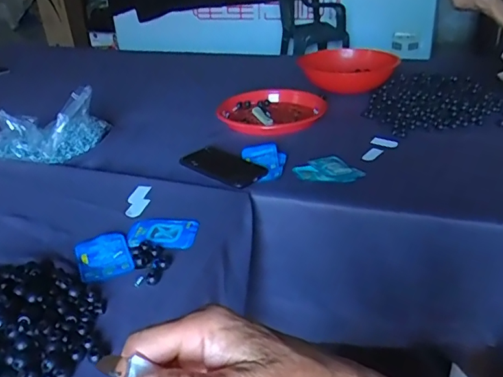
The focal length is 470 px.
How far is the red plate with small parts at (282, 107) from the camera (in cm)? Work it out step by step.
Edge pixels: (216, 112), (326, 112)
Physical size ≈ 24.0 cm
Apparent size = 326 − 216 = 110 px
Depth = focal length × physical size ÷ apparent size = 470 × 24.0 ÷ 110 = 102.5 cm
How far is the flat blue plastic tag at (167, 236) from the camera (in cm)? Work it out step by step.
Edge pixels: (128, 232), (196, 234)
Physical size ≈ 9.5 cm
Apparent size = √((196 − 128)² + (234 − 232)²) = 68 px
Depth = focal length × physical size ÷ apparent size = 470 × 9.5 ÷ 68 = 65.7 cm
